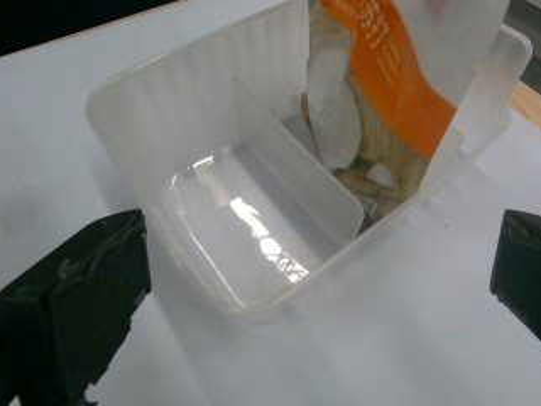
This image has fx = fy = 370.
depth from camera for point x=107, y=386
0.209m
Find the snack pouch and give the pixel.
x=404, y=68
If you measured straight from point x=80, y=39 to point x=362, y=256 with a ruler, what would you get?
0.354m
